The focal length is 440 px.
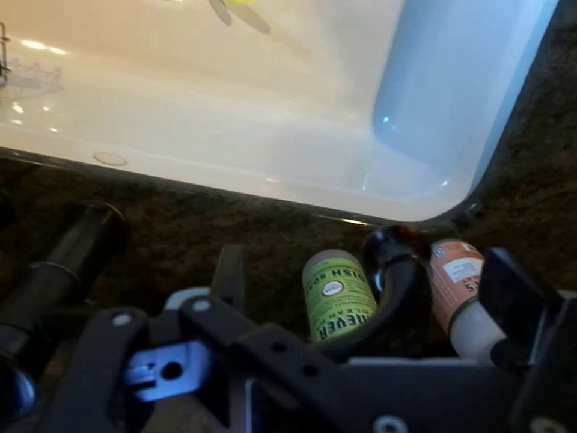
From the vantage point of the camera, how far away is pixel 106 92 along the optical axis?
0.534 meters

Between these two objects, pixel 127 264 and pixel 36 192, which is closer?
pixel 36 192

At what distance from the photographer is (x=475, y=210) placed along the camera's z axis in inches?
17.42

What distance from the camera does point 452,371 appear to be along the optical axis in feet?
0.310

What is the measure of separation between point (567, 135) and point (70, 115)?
1.612 feet

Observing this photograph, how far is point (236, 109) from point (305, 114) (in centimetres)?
9.2

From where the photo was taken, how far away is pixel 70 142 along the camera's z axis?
1.380ft

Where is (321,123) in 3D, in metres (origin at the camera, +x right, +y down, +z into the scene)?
(0.044, -0.125, 0.594)

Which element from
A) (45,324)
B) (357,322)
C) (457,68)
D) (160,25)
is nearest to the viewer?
(45,324)

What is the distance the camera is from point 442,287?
15.54 inches

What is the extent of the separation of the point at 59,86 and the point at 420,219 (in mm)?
438

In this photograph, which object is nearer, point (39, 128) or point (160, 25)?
point (39, 128)

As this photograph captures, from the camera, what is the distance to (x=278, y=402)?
0.082 m

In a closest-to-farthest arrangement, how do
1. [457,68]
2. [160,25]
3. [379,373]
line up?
[379,373] < [457,68] < [160,25]

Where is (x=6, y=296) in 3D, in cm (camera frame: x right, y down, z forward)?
(-18.4, 5.2, 28.3)

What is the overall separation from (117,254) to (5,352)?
198mm

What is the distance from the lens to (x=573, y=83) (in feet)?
1.291

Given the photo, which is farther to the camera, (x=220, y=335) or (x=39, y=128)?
(x=39, y=128)

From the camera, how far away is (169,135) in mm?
481

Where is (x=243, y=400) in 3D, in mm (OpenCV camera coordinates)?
(-10, 41, 97)

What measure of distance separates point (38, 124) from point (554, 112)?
48.7cm

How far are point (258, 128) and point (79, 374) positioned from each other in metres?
0.492

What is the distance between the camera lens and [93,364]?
9.1 centimetres
